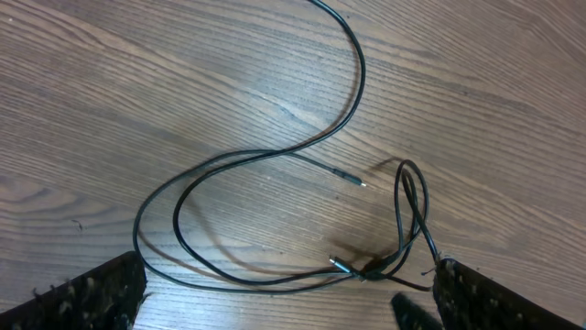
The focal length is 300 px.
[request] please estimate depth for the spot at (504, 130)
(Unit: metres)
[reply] The spot at (504, 130) sits about 0.392 metres away.
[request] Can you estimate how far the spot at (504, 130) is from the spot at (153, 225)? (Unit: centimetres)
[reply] approx 45.0 centimetres
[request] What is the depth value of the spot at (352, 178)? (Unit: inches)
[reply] The depth is 13.8 inches.
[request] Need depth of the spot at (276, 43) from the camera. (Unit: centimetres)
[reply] Depth: 31.2 centimetres.
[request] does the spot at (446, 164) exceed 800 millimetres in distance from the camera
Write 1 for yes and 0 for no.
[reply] 0
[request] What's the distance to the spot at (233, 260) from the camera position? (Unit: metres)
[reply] About 0.340 metres.
